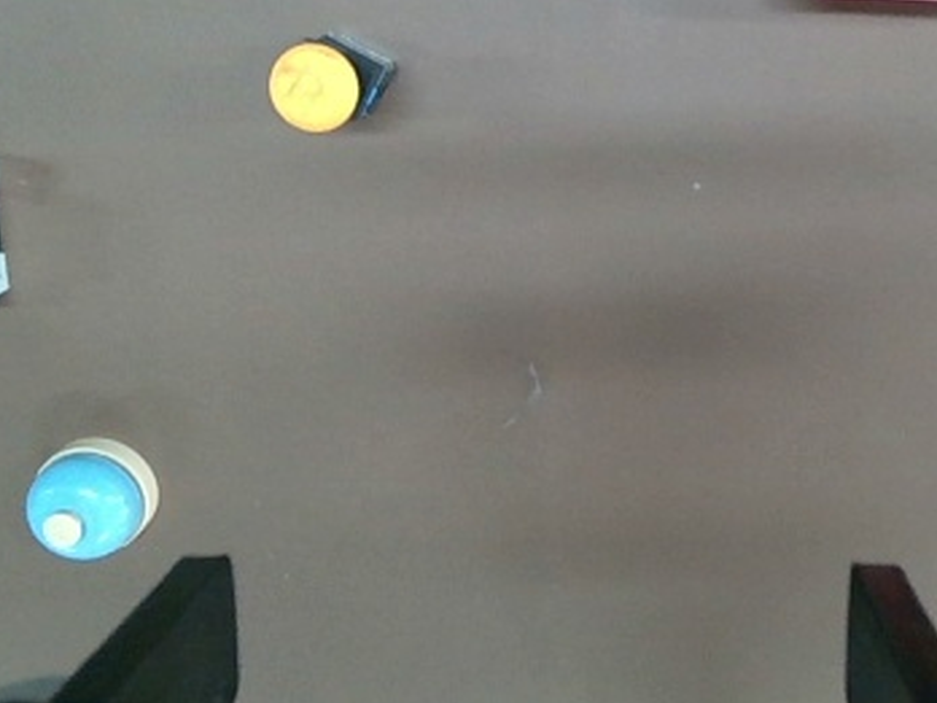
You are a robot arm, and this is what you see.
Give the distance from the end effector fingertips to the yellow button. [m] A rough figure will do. about 0.34 meters
